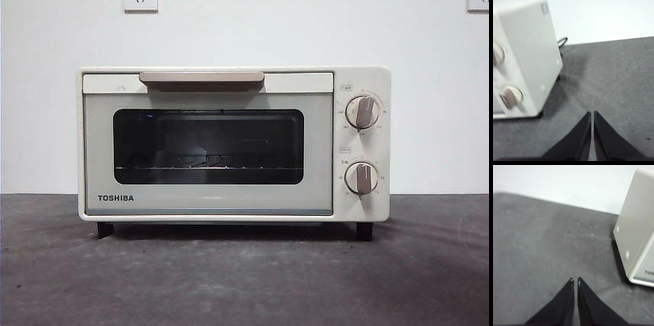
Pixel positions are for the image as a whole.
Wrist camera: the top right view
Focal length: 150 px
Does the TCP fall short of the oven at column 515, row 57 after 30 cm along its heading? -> No.
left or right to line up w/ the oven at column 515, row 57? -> Should be left.
